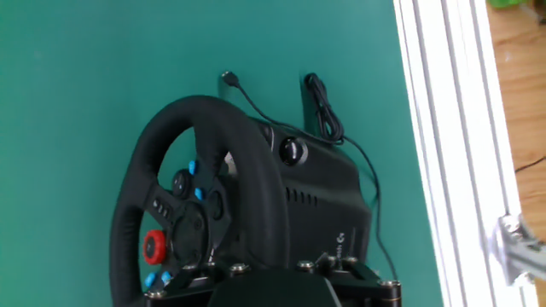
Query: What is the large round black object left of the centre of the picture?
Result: A gaming steering wheel
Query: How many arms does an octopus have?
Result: Eight
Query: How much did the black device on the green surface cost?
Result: The photo can't show what it cost.
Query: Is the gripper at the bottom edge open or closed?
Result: It looks open.
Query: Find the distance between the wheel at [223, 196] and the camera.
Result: 0.336 m
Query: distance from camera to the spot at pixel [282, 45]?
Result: 0.543 m
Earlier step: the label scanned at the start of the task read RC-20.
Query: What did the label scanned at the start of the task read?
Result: The label read RC-20.
